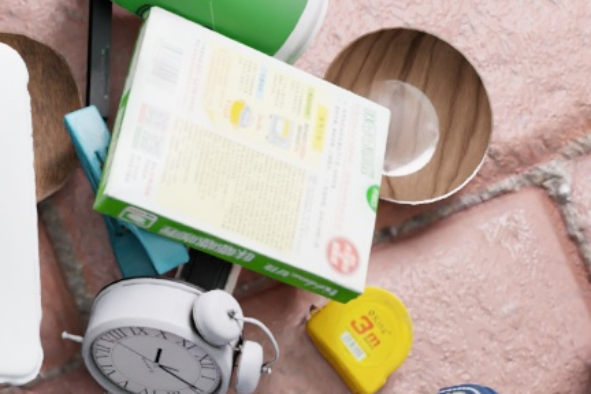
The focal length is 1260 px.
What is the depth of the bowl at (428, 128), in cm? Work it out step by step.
Endpoints: (380, 29), (456, 193)
Actual size ≈ 12.0 cm
Size in the image = √((456 − 380)² + (193 − 29)²) = 181 px
Depth = focal length × actual size / size in the image = 1260 × 12.0 / 181 = 83.5 cm
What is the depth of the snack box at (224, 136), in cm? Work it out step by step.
Endpoints: (118, 102), (379, 198)
Actual size ≈ 16.6 cm
Size in the image = √((379 − 118)² + (198 − 102)²) = 278 px
Depth = focal length × actual size / size in the image = 1260 × 16.6 / 278 = 75.2 cm
